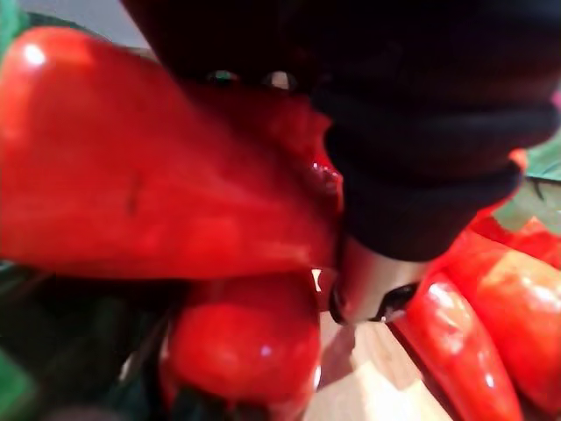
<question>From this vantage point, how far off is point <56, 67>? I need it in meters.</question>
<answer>0.055 meters</answer>
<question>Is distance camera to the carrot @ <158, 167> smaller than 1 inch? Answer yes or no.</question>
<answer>no</answer>
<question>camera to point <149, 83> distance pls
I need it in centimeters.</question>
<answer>6.1 centimeters</answer>
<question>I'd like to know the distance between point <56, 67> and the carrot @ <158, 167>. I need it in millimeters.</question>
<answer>27 millimeters</answer>
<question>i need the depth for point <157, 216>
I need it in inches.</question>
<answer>2.5 inches</answer>
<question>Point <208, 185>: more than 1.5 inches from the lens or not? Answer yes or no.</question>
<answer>yes</answer>
